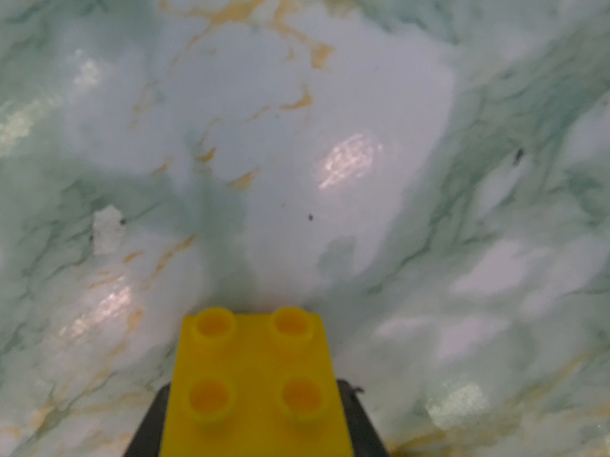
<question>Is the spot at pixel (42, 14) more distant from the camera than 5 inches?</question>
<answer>no</answer>
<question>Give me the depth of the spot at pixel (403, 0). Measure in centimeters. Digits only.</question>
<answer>7.2</answer>
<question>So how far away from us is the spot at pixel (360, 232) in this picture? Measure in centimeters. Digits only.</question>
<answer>9.4</answer>
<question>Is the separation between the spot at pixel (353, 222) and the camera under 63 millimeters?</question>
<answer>no</answer>
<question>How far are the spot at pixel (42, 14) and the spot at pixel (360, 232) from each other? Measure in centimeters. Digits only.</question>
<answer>7.2</answer>
